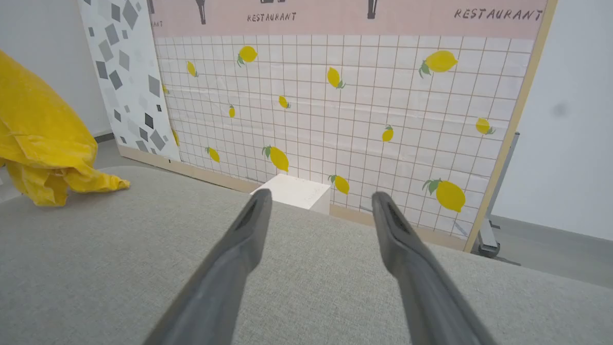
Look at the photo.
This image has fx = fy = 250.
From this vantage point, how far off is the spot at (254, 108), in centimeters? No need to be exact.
91 cm
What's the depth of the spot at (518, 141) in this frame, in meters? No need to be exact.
0.72 m
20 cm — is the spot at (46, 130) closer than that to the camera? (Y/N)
N
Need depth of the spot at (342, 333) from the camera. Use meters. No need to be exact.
0.19 m
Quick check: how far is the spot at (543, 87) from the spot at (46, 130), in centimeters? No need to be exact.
107 cm
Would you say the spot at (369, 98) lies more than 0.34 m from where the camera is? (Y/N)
Y
